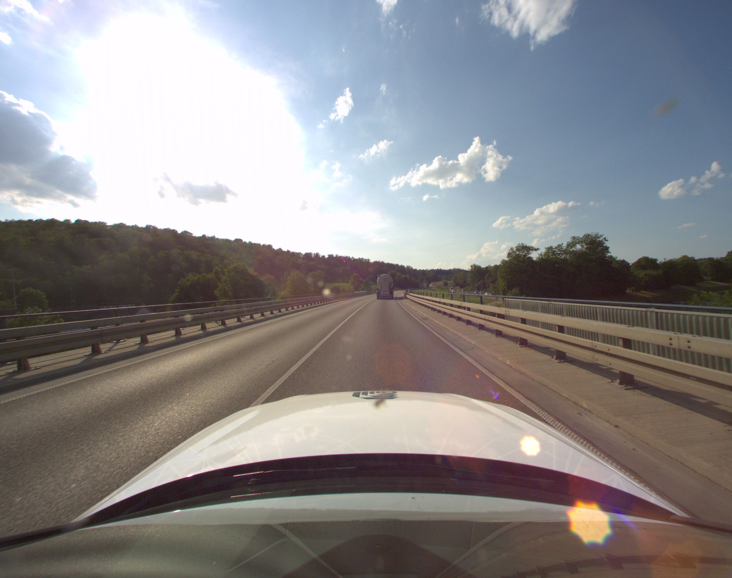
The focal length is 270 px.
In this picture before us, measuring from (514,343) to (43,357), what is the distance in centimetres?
1011

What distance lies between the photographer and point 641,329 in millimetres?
3472

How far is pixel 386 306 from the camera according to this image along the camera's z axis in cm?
2082

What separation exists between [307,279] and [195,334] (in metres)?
68.0

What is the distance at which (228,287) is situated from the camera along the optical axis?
49.7 m

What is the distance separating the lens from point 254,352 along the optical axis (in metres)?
6.15

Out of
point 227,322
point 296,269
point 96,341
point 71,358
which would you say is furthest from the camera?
point 296,269

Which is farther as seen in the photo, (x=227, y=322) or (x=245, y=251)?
(x=245, y=251)

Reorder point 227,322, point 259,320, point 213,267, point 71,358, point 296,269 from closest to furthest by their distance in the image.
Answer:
point 71,358 < point 227,322 < point 259,320 < point 213,267 < point 296,269

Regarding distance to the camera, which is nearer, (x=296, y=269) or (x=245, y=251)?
(x=245, y=251)

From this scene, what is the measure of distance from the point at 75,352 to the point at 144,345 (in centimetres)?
119

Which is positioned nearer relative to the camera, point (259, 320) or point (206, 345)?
point (206, 345)

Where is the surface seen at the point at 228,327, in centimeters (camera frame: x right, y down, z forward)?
(-544, 152, 1049)

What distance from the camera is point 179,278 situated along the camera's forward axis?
69.1 meters

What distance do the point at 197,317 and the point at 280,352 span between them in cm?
566

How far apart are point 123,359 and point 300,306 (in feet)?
54.1

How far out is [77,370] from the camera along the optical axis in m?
4.95

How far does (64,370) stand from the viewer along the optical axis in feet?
16.6

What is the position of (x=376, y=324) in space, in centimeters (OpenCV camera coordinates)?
(21, 143, 1070)

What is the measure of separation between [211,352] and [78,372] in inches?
81.1

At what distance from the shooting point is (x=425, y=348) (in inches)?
253

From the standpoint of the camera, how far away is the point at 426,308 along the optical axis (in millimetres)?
17129

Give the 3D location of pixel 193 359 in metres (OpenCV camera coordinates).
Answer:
(-3.64, 1.46, 5.62)
